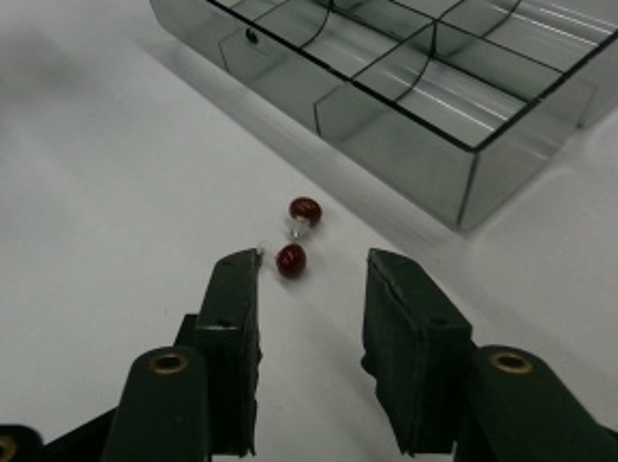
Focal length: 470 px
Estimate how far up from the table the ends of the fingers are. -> 32 millimeters
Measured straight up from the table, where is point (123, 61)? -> 0 millimeters
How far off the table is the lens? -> 131 millimeters
